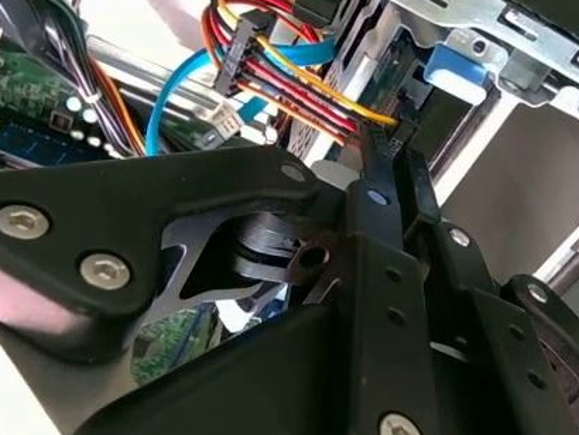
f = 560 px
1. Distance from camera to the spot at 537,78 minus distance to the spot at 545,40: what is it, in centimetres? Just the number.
2.2
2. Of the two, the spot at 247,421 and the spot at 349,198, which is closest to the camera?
spot at 247,421
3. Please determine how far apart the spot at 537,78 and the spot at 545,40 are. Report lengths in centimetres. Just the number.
2.4
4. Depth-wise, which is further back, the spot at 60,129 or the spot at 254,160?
spot at 60,129
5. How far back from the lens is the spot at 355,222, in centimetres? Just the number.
11.5
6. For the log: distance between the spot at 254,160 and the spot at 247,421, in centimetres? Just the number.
5.8
